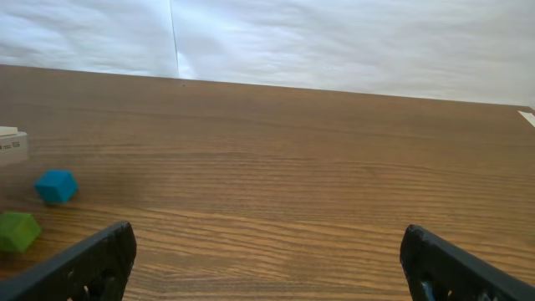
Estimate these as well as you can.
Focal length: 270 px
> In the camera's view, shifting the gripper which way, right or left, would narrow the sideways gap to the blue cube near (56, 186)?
left
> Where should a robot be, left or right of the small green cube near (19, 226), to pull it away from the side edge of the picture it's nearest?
right
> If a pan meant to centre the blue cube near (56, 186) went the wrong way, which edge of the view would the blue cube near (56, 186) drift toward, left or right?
left
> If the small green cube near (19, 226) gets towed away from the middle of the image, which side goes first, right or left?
left
